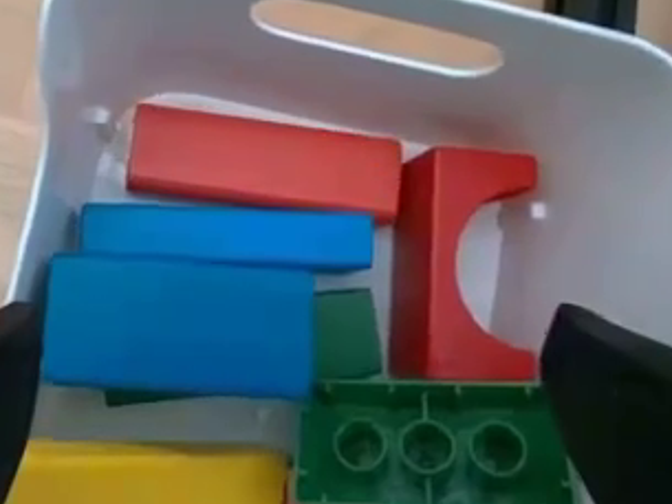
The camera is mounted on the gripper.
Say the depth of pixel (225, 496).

It's about 17.4 centimetres away.

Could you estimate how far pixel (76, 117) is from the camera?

It's 16.2 centimetres away.

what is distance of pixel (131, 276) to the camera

Maybe 15.4 centimetres.

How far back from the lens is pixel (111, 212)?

17.5 centimetres, roughly.

